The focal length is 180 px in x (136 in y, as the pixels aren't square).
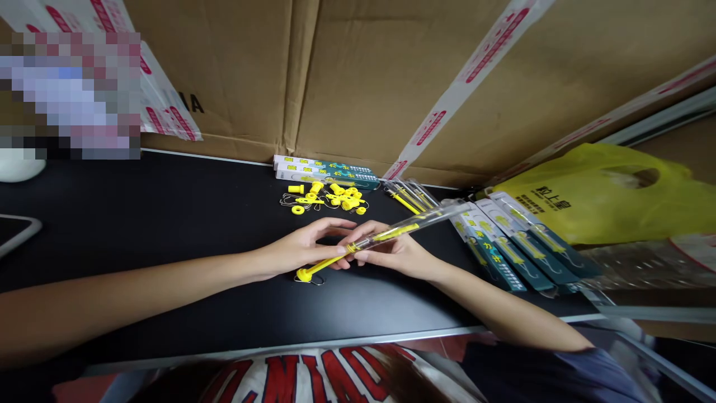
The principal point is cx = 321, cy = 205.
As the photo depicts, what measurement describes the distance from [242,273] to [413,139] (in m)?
0.414

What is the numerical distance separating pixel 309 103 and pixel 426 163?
0.311m

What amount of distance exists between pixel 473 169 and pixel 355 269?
441mm

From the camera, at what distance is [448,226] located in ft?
1.319

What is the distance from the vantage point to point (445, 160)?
42.2cm

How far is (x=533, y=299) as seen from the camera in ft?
1.092

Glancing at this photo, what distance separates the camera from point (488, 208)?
1.346ft

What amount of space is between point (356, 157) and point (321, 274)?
12.64 inches

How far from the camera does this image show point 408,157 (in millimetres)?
407

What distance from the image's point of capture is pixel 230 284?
0.187 metres

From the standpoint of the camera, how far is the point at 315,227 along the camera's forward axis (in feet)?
0.780

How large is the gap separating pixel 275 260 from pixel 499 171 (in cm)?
61.2

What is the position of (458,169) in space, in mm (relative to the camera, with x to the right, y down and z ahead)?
(342, -118, 455)

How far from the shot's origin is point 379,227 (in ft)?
0.738

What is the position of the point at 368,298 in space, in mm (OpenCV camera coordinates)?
(80, 208, 311)

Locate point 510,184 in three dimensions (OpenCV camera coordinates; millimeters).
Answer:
(436, -64, 423)

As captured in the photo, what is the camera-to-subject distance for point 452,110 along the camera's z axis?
1.022ft
